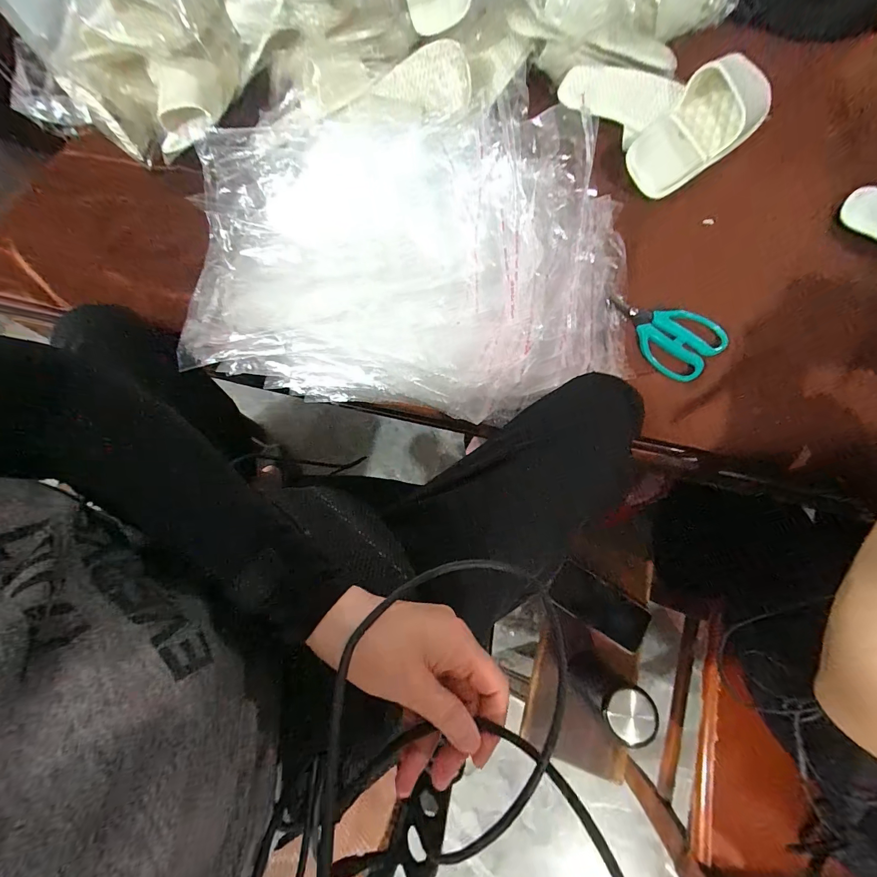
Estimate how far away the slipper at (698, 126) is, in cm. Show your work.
Edges: (638, 189), (759, 68)
Real size across the line of sight: about 22.7 cm
Size in pixels = sqrt((759 - 638)^2 + (189 - 68)^2) = 171 px
Focal length: about 380 px
Depth = focal length * real size / size in pixels = 380 * 22.7 / 171 = 50.4 cm
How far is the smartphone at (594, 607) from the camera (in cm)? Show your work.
Edges: (555, 578), (645, 633)
Real size across the line of sight: about 17.9 cm
Size in pixels = sqrt((645 - 555)^2 + (633 - 578)^2) = 105 px
Depth = focal length * real size / size in pixels = 380 * 17.9 / 105 = 64.8 cm
